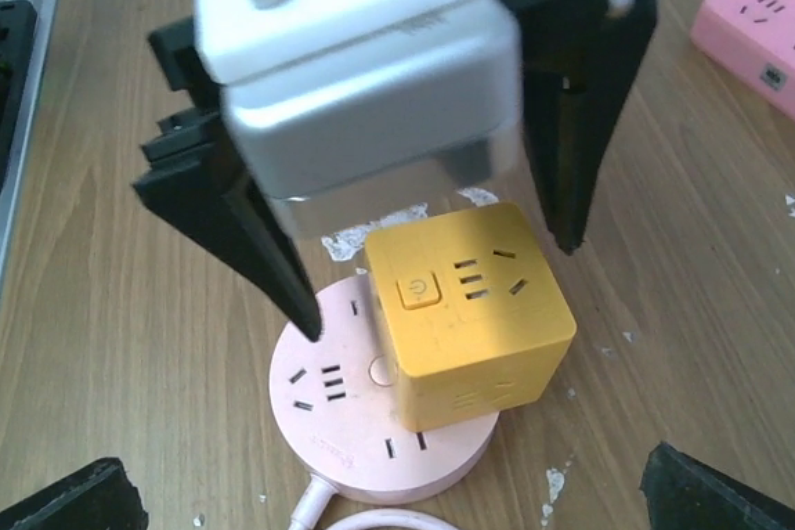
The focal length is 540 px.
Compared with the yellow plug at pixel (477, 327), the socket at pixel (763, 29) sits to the right in the photo.
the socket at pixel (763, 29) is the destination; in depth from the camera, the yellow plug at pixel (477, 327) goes farther
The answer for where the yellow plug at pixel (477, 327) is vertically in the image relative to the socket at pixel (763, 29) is down.
